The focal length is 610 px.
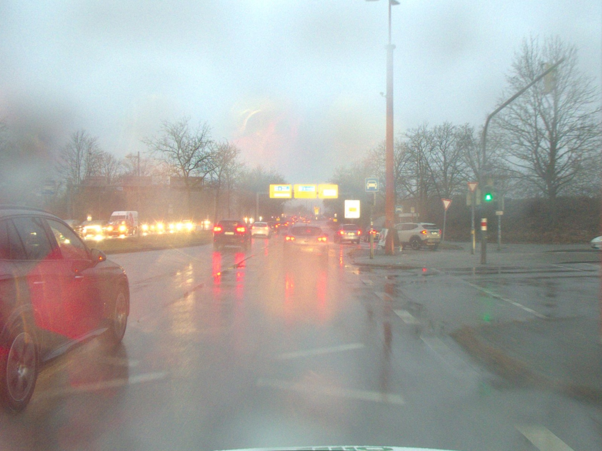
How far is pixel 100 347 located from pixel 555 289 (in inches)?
200

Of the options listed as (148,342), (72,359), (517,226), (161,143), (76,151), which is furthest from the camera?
(161,143)

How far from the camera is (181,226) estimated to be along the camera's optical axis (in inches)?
3042

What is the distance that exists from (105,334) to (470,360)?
4.28 meters

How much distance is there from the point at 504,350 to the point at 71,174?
2279 centimetres

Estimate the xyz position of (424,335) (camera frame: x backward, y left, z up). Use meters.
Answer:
(-8.41, -1.72, -1.45)

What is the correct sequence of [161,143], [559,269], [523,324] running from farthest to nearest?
[161,143], [523,324], [559,269]

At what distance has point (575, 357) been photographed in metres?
6.86

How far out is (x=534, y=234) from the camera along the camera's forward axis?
136 feet

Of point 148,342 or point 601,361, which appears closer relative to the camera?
point 601,361

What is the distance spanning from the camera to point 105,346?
22.9ft

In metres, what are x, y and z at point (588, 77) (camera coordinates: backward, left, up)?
(-7.77, -3.71, 1.83)

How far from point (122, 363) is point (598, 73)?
6.72m

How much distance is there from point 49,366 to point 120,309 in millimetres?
1751

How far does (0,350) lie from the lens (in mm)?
4465

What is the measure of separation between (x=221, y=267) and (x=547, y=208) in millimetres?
26186

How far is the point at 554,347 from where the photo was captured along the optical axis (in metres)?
7.36

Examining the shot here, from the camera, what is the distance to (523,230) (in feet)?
143

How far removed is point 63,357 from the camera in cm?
583

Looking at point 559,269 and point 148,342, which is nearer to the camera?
point 559,269

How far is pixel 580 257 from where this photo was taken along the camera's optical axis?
6480 millimetres

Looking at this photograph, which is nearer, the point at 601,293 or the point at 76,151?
the point at 601,293

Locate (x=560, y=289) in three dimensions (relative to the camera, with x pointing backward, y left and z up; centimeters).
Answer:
(-650, -280, -66)
